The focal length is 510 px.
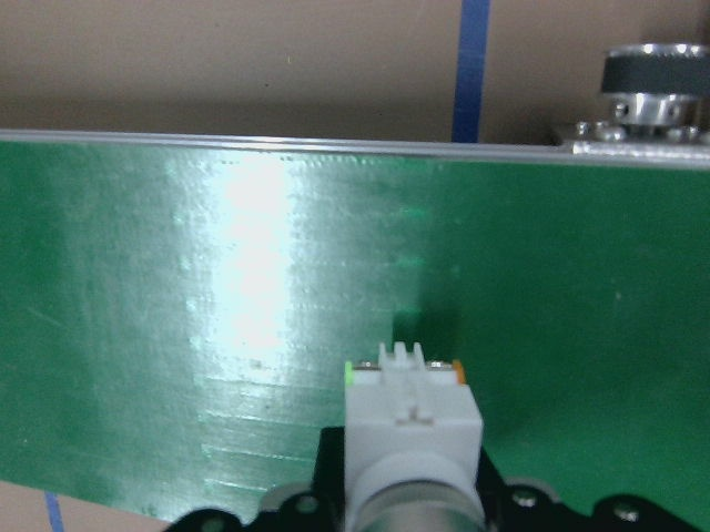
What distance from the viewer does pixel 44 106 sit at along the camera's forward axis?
0.241 metres

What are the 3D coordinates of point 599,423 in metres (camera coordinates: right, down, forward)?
(0.071, 0.047, 0.151)

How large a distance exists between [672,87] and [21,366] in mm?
244

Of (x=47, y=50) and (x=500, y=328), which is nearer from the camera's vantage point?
(x=500, y=328)

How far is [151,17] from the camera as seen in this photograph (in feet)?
0.705

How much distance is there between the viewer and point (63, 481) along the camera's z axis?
0.215m

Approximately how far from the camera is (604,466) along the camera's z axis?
0.507 feet

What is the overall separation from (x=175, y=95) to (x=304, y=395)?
14.2 cm

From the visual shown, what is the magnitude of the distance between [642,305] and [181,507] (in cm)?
18.1

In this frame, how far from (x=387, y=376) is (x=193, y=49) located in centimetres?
16.2

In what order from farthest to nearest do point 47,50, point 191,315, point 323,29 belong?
point 47,50, point 323,29, point 191,315

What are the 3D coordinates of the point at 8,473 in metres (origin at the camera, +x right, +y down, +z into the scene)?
(-0.153, 0.091, 0.221)

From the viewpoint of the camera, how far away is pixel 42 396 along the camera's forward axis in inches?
8.03

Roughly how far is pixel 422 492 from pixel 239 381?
0.285 ft

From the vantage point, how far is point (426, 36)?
0.629 ft

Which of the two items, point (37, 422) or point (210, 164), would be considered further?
point (37, 422)

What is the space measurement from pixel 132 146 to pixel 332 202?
6.6 cm

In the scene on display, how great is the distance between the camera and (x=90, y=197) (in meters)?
0.169

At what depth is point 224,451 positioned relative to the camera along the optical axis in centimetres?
18.9

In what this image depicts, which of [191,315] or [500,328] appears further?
[191,315]

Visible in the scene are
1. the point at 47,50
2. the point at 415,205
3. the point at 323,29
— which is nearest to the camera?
the point at 415,205

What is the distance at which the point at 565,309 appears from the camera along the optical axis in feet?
0.469

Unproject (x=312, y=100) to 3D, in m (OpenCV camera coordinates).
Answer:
(-0.019, -0.068, 0.210)
